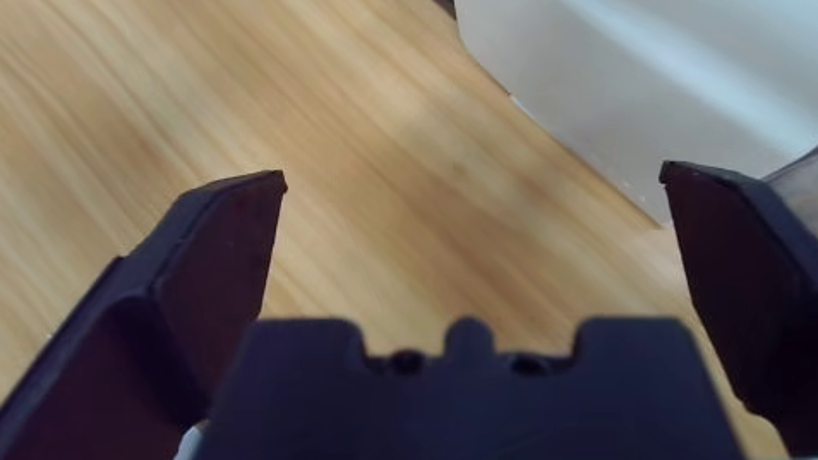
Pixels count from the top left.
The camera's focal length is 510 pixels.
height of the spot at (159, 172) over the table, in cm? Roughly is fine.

0

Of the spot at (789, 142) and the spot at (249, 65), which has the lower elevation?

spot at (249, 65)

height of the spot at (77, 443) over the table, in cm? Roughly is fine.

24

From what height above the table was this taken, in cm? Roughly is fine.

31

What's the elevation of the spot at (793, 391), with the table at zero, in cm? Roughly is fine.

22

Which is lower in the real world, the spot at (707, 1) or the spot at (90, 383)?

spot at (707, 1)

